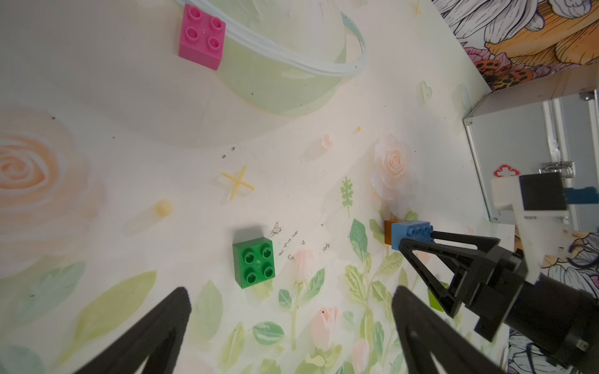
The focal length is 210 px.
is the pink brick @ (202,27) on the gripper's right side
Nope.

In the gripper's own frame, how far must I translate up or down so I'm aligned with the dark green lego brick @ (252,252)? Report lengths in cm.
4.3 down

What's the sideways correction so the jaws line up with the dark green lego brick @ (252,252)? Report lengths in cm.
3.4 to the left

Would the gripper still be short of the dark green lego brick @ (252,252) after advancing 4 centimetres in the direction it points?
Yep.

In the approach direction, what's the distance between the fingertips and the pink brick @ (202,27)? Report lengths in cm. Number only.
13.9

